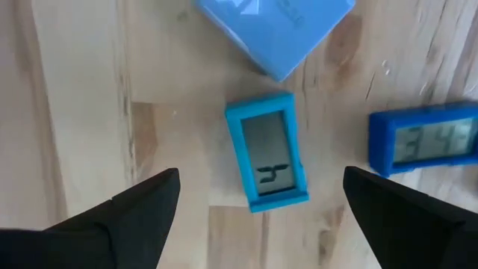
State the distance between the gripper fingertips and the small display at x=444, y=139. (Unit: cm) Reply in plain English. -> Distance from the fingertips to the small display at x=444, y=139: 10.5 cm.
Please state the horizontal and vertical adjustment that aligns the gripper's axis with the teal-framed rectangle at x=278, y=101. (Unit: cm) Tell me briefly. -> Move the gripper 0.7 cm right and 2.8 cm up.
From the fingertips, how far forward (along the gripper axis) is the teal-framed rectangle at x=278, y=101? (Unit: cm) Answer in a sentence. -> Ignoring sideways offset, the teal-framed rectangle at x=278, y=101 is ahead of the fingertips along the gripper's pointing direction by 2.3 cm.
